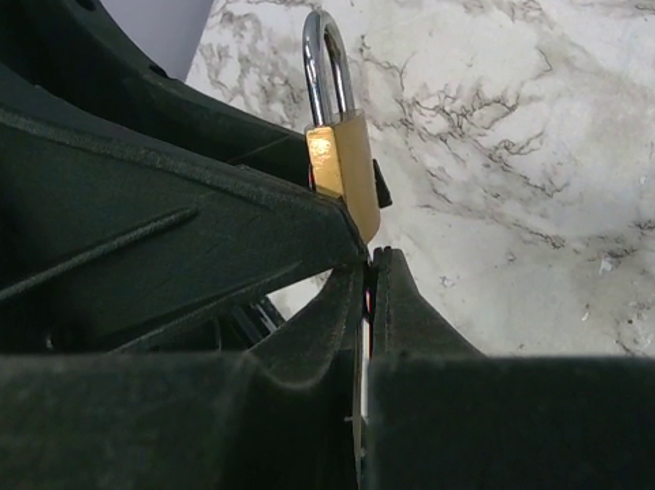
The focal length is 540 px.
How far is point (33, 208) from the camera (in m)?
0.118
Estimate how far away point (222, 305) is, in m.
0.120
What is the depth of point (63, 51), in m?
0.157
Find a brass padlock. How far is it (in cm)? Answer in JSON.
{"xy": [337, 139], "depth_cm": 12.3}
